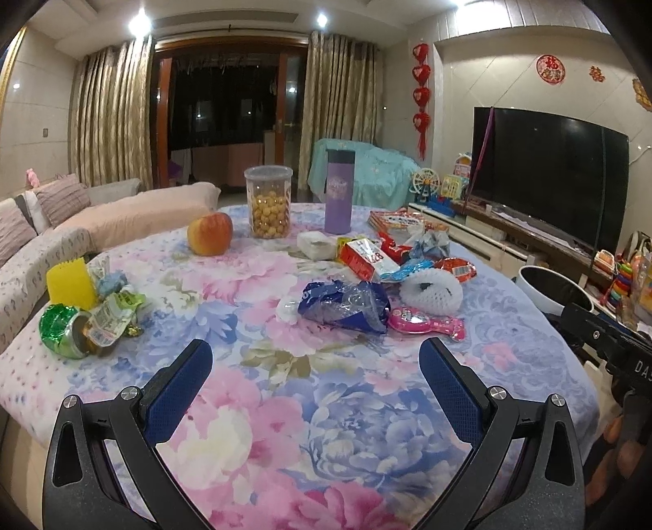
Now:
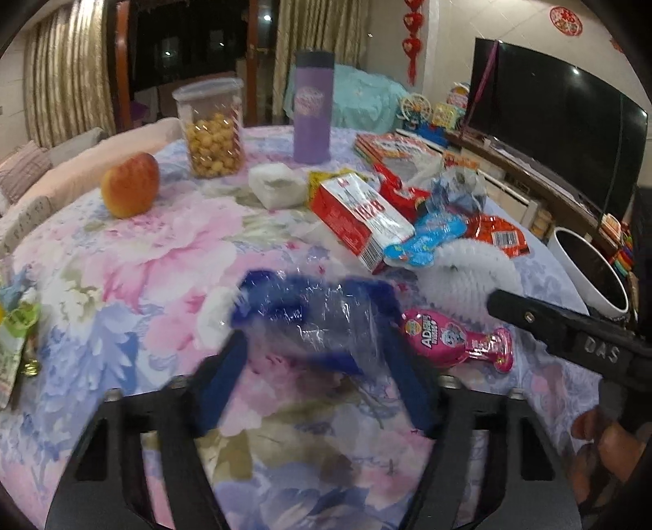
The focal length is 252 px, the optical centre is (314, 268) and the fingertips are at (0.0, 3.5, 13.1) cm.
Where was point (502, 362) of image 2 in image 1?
[456, 335]
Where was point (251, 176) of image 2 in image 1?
[299, 238]
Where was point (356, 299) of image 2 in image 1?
[365, 290]
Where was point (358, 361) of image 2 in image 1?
[366, 319]
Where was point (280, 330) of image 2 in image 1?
[328, 305]
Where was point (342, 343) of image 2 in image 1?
[359, 310]
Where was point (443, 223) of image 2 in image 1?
[417, 262]
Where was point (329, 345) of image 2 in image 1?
[353, 312]
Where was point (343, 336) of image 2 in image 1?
[359, 307]
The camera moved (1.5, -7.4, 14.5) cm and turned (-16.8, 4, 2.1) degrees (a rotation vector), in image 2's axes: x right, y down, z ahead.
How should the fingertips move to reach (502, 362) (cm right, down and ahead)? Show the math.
Same point in image 1: (456, 335)
Lens distortion: too large to triangulate
Depth by eye ~ 13.7 cm
Right of the camera ~ 13.9 cm
Down from the camera ~ 6.9 cm
From the fingertips = (right, down, depth) - fingertips = (13.9, 6.9, 13.7) - (0.0, 3.5, 13.1) = (13.9, 3.4, 0.6) cm
If I closed now, would that point be between the fingertips? no
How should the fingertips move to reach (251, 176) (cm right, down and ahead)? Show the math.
Same point in image 1: (299, 238)
Lens distortion: too large to triangulate
Depth by eye ~ 29.0 cm
Right of the camera ~ -7.7 cm
Down from the camera ~ -11.3 cm
From the fingertips = (right, down, depth) - fingertips = (-7.7, -11.3, 29.0) - (0.0, 3.5, 13.1) = (-7.7, -14.8, 15.9) cm
If I closed now, would that point be between the fingertips? no
